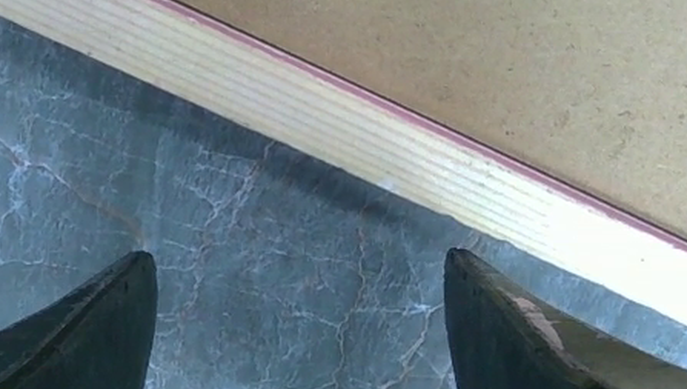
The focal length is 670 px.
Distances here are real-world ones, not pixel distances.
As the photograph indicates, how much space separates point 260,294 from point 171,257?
24mm

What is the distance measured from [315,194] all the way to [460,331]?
0.05 meters

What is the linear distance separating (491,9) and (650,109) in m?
0.04

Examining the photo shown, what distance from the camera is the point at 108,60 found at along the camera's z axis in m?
0.13

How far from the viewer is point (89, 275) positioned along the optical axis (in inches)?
6.51

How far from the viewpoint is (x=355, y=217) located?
0.16 meters

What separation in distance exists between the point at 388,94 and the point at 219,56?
0.04m

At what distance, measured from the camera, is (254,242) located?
163mm

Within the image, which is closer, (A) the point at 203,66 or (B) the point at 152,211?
(A) the point at 203,66

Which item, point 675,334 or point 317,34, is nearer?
point 317,34

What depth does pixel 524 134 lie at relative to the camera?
144 mm

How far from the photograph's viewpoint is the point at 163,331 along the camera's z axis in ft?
0.56

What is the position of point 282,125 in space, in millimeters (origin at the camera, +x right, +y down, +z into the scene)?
(-12, -14, 132)

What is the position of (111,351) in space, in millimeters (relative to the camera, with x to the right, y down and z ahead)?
(-40, 27, 111)

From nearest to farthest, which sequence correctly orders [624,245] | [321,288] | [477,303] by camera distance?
[477,303]
[624,245]
[321,288]

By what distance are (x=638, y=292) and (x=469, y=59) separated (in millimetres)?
63

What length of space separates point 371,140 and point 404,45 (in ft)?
0.07

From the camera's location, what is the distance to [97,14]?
0.12 meters

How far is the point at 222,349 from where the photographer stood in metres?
0.17

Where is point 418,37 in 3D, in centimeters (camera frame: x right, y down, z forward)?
(1.5, -3.2, 13.6)

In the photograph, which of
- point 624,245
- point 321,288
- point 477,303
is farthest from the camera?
point 321,288

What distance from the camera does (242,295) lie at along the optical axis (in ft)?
0.55

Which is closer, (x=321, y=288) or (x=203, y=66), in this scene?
(x=203, y=66)
